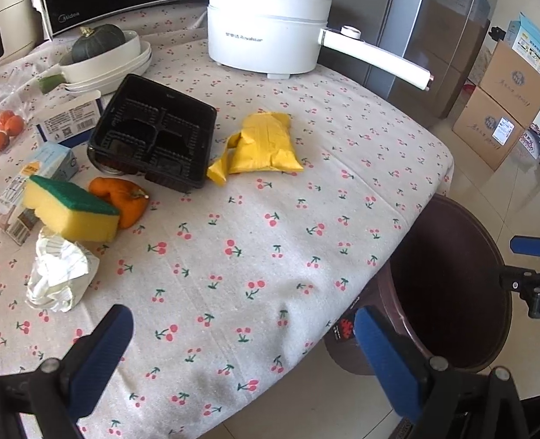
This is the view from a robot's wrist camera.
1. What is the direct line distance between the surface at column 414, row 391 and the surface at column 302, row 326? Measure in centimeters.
14.4 centimeters or so.
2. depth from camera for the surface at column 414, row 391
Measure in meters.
Roughly 0.059 meters from the viewpoint.
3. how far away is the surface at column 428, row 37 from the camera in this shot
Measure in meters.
The surface at column 428, row 37 sits about 0.449 meters away.
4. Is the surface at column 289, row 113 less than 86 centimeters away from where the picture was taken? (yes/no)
yes
